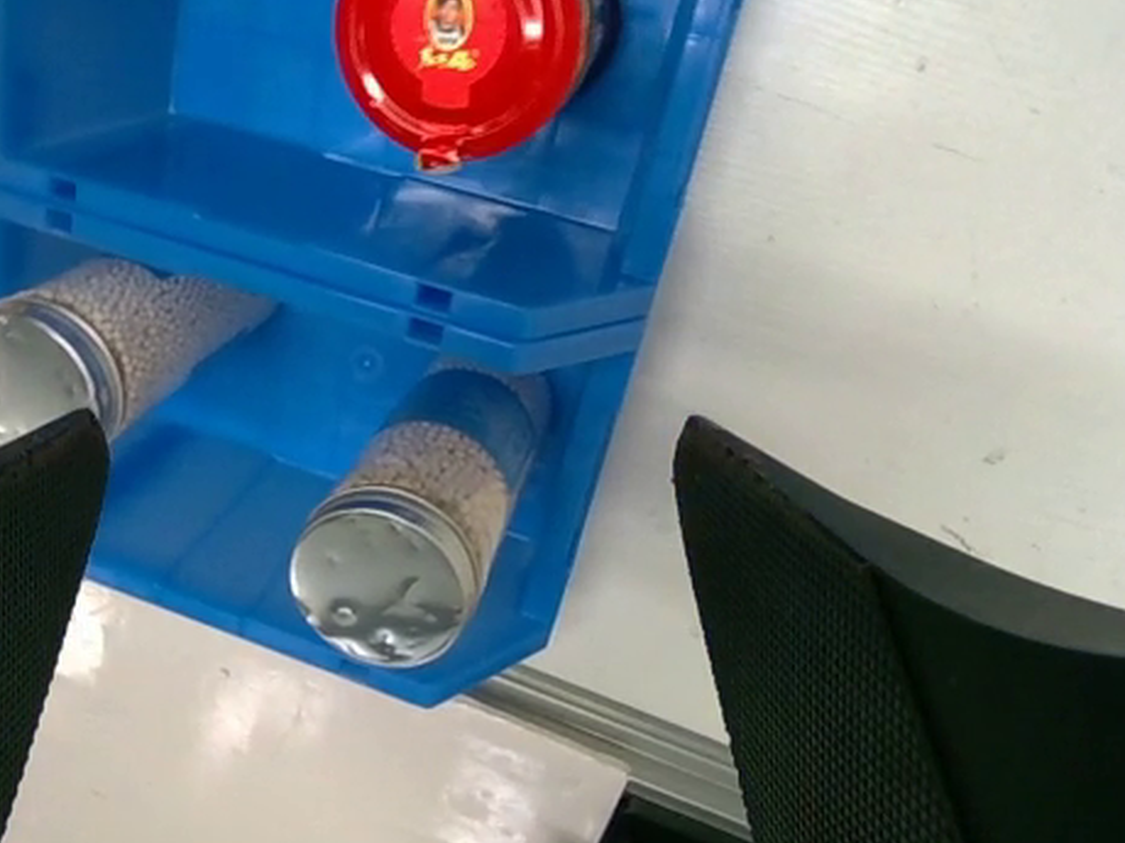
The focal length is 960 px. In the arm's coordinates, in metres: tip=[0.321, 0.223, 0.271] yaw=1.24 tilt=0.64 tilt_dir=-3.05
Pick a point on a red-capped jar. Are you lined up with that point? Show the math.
Red-capped jar: at (473, 13)
Spot straight below the gripper: (600, 185)
Offset right in the picture ≈ -0.018 m
Offset up in the picture ≈ 0.064 m
Picture right, in the arm's axes = (cos(yaw), sin(yaw)) = (cos(1.24), sin(1.24)) = (0.325, 0.946)
Picture up, in the arm's axes = (-sin(yaw), cos(yaw)) = (-0.946, 0.325)
Move = offset right · picture right + offset up · picture up = -0.018 · (0.325, 0.946) + 0.064 · (-0.946, 0.325) = (-0.066, 0.004) m
New position = tip + move = (0.321, 0.223) + (-0.066, 0.004) = (0.255, 0.227) m
Length of the move = √((-0.066)² + 0.004²) = 0.066 m
Lined up (within 0.02 m)? 0.066 ≥ 0.02, so no
